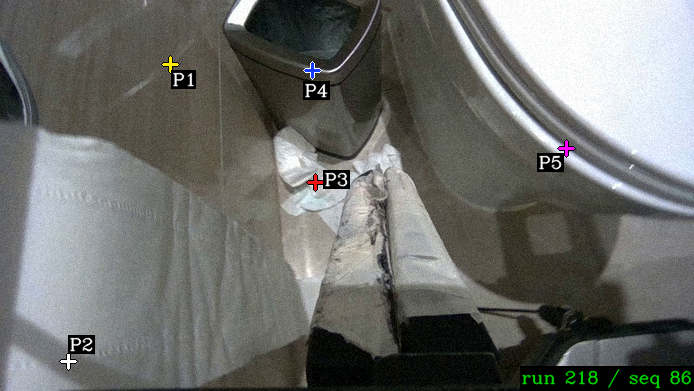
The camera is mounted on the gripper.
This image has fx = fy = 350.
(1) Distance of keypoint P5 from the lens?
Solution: Around 311 millimetres.
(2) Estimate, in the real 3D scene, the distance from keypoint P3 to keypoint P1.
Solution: Approximately 415 millimetres.
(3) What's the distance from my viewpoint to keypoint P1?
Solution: It's 400 millimetres away.
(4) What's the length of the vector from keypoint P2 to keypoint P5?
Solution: Close to 360 millimetres.
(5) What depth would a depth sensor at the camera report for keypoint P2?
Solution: Its depth is about 119 millimetres.
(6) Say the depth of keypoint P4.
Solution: Keypoint P4 sits about 526 millimetres away.
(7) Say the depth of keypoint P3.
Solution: About 777 millimetres from the camera.
